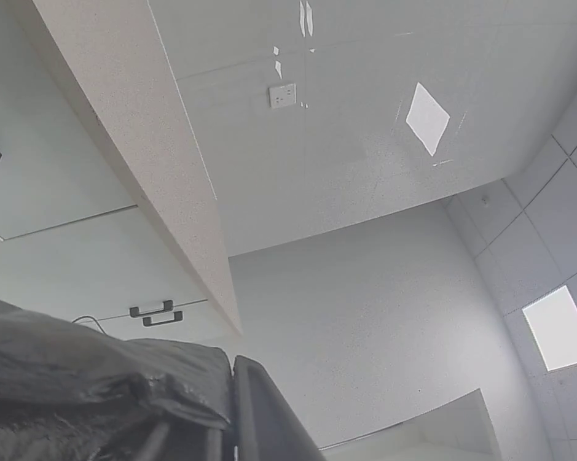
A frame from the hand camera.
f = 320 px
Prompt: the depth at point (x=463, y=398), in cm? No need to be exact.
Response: Measured from the camera, point (x=463, y=398) is 246 cm away.

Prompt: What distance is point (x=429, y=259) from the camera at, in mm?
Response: The estimated depth of point (x=429, y=259) from the camera is 2811 mm.

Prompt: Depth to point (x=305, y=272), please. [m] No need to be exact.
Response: Point (x=305, y=272) has a depth from the camera of 2.73 m.

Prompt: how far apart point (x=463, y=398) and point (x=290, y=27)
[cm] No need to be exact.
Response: Taking depth into account, point (x=463, y=398) and point (x=290, y=27) are 299 cm apart.

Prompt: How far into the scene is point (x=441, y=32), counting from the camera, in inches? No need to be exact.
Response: Point (x=441, y=32) has a depth from the camera of 37 in.

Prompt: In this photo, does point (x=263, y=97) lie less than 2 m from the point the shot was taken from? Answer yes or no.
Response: Yes.

